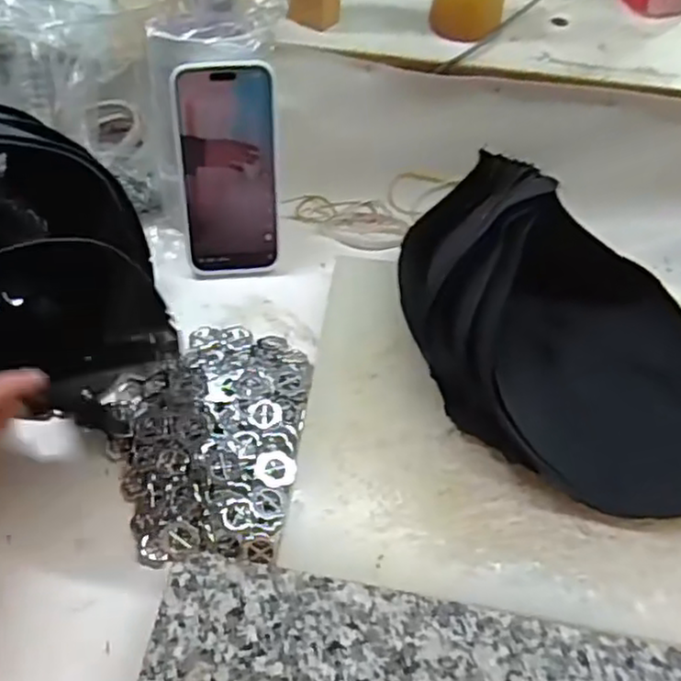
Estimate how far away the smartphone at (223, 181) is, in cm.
57.3
